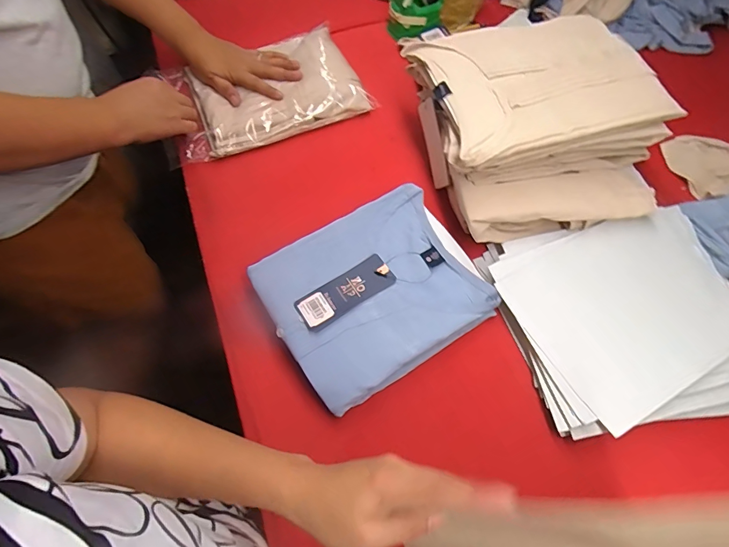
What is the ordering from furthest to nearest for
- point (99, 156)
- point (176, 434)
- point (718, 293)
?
point (99, 156), point (718, 293), point (176, 434)

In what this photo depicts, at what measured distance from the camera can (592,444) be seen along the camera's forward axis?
433 millimetres

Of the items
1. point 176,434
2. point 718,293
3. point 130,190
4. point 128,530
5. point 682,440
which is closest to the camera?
point 128,530

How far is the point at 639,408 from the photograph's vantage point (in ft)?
1.422

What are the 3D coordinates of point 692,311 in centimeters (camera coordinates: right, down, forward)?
(39.2, 4.6, 48.6)

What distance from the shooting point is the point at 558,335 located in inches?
19.12

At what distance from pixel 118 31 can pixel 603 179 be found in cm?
94.7

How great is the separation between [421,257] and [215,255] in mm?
293

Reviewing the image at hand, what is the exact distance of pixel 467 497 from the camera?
0.829 ft

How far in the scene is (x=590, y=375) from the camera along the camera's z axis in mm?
460

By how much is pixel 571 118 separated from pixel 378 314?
12.86 inches

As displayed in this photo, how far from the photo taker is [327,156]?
0.646m

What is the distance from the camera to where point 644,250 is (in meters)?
0.518

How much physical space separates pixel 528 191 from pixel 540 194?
16mm

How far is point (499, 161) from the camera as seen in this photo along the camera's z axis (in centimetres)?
46.8

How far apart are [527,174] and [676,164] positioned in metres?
0.300

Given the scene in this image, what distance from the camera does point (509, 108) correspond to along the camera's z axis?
493 mm

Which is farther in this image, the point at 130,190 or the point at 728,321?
the point at 130,190

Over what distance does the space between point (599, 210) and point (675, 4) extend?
50.5 cm

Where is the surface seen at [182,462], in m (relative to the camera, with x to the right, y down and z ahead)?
(-0.143, 0.149, 0.320)

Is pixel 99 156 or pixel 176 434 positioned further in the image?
pixel 99 156

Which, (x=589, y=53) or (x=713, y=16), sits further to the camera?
(x=713, y=16)

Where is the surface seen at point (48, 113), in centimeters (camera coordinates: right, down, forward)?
(-35.8, -18.2, 46.1)
